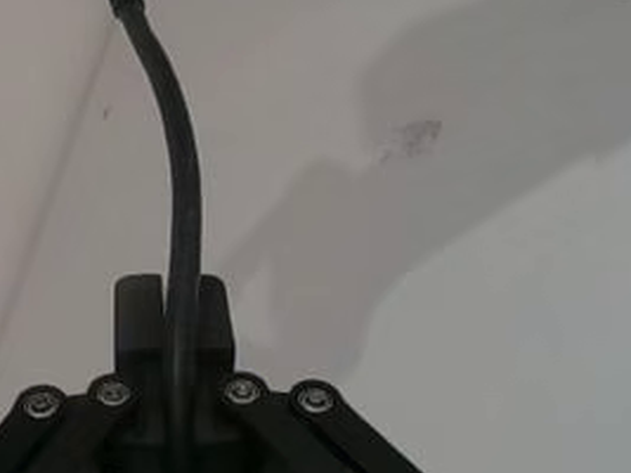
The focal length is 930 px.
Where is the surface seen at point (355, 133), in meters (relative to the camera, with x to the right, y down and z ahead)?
(0.018, -0.049, 0.459)

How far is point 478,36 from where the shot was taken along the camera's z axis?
449mm

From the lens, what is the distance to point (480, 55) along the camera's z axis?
44.0 centimetres

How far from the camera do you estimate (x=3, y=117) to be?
643mm

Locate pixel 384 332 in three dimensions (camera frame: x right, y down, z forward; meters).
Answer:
(0.025, 0.036, 0.363)

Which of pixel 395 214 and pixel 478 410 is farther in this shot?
pixel 395 214

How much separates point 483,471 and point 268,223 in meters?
0.19

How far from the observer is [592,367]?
30.5 centimetres

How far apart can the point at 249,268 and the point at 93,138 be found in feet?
0.87

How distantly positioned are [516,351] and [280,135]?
21.4 centimetres

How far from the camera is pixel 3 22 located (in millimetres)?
663

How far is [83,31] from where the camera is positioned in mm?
717

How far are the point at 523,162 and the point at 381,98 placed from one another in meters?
0.10

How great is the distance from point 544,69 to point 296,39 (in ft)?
0.60

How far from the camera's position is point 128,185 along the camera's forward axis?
1.902 ft

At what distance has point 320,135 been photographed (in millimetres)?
476

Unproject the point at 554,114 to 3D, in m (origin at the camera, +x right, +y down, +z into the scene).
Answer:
(0.091, -0.048, 0.388)

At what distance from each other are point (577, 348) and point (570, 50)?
0.483ft

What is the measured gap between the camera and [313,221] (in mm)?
434
